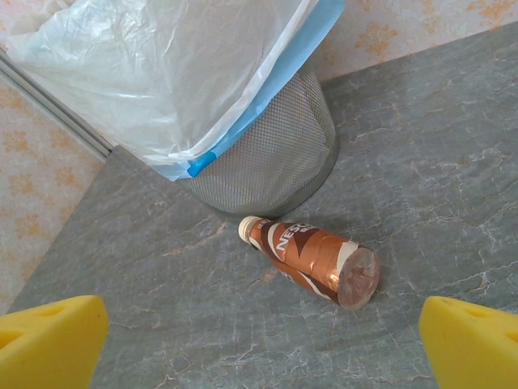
**Question:** For someone behind the camera facing the same way, is the brown bottle at (x=338, y=269) on their right-hand side?
**Answer:** yes

**Question:** If the image were mistakenly rotated 180 degrees, which side of centre would the brown bottle at (x=338, y=269) land on, left or right?
**Answer:** left

**Question:** I want a half-size crop that includes the part of the translucent white bag at (x=160, y=73). Which half do I discard, right or left?
**Answer:** right

